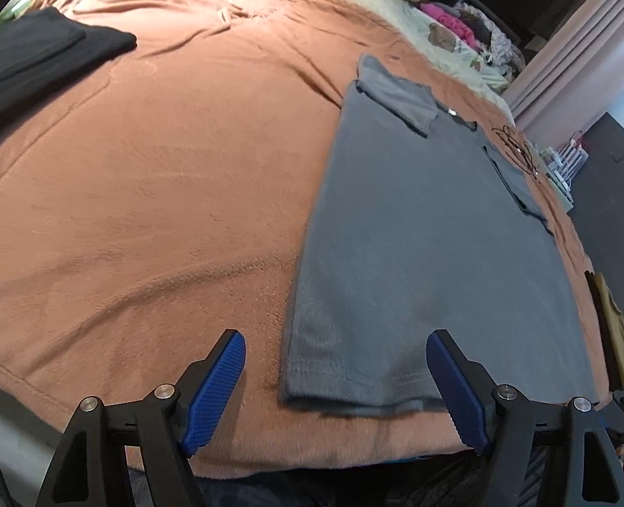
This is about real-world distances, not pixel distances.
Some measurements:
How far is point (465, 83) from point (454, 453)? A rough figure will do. Best guess: 115 centimeters.
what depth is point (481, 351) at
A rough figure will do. It's about 19 centimeters away.
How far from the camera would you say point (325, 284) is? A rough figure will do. The depth is 17 centimeters.
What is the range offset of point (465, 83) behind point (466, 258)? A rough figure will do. Just about 59 centimeters.
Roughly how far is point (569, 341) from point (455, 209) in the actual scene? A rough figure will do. Straight line: 28 centimeters.
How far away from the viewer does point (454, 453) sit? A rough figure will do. It's 15 centimeters away.
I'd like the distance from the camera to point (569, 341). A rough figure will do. Roughly 28 centimeters from the viewpoint.
